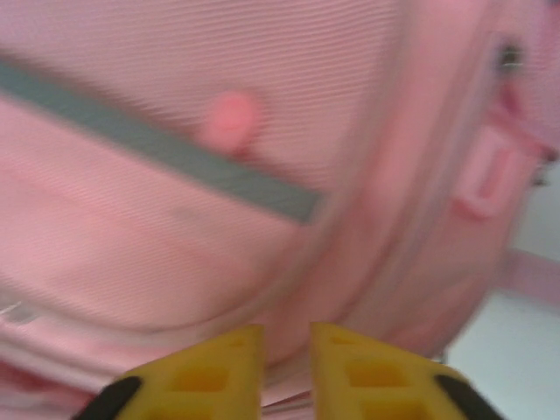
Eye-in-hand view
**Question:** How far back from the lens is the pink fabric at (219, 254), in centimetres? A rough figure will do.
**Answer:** ~9 centimetres

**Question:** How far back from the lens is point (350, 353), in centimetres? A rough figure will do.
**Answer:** ~7 centimetres

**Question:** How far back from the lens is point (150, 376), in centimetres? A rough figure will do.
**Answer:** ~6 centimetres

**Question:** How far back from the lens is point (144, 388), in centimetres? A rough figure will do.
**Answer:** ~6 centimetres

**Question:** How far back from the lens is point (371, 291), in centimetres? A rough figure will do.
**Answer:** ~10 centimetres

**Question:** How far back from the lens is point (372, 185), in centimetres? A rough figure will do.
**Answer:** ~10 centimetres

